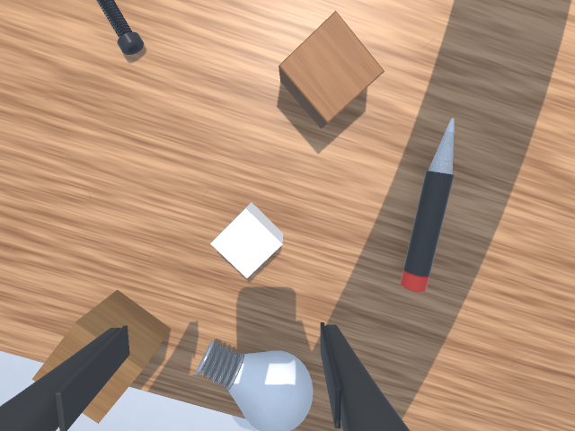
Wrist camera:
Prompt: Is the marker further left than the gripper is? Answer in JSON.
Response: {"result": false}

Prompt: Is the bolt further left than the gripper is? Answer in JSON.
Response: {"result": true}

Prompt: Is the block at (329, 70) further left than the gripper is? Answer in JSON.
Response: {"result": false}

